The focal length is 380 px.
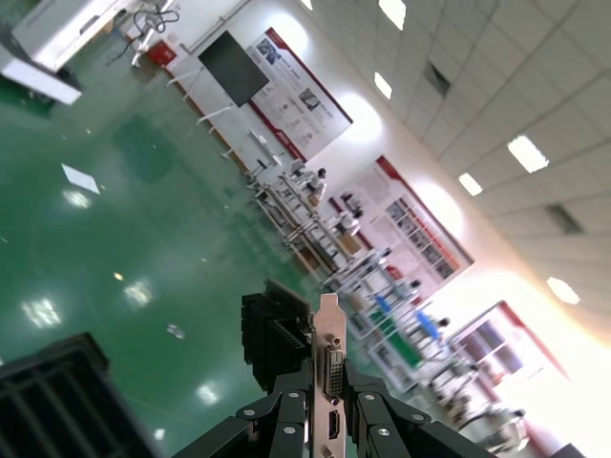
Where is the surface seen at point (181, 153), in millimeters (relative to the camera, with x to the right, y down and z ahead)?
(-1789, -1116, 5318)

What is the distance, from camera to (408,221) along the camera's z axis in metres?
8.02

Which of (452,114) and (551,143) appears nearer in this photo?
(551,143)

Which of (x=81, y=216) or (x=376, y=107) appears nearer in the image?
(x=81, y=216)

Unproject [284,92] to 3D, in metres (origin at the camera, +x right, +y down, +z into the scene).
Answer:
(-0.487, -3.006, 8.051)

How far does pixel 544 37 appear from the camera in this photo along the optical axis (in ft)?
11.85

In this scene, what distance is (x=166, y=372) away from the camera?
1.99 m

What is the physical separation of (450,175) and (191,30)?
6.23m

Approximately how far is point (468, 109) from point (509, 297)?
4.36 metres

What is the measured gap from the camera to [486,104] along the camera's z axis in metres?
5.16

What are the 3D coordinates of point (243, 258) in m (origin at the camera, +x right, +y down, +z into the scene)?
(-0.757, 0.317, 4.467)

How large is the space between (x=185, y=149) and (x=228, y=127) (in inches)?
97.38

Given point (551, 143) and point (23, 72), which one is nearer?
point (23, 72)

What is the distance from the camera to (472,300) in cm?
797.4

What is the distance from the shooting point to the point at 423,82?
6225 millimetres

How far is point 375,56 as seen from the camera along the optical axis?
700.7cm

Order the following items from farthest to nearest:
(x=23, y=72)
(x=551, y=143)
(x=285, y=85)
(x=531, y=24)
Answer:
1. (x=285, y=85)
2. (x=551, y=143)
3. (x=531, y=24)
4. (x=23, y=72)

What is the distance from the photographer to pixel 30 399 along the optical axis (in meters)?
0.45

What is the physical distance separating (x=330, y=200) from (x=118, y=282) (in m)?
6.25

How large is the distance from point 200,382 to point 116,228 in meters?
1.19

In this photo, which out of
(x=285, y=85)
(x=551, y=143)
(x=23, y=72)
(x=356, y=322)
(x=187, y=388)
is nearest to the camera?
(x=187, y=388)

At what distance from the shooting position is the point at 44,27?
2.53 meters

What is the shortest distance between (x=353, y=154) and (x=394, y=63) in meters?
2.09
